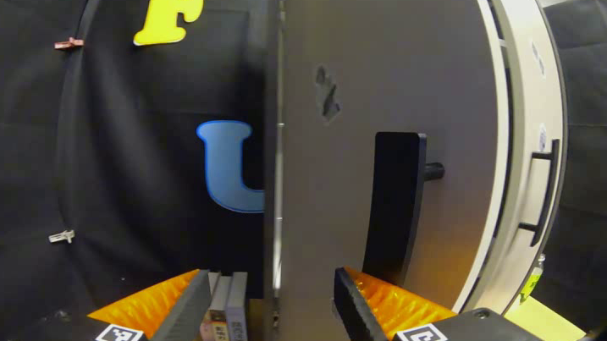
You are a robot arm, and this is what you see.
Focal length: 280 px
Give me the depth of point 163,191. 79.5 centimeters
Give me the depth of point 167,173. 79.2 centimeters
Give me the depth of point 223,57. 77.1 centimeters
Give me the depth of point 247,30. 77.3 centimeters
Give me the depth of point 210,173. 83.2 centimeters
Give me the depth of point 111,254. 73.8 centimeters
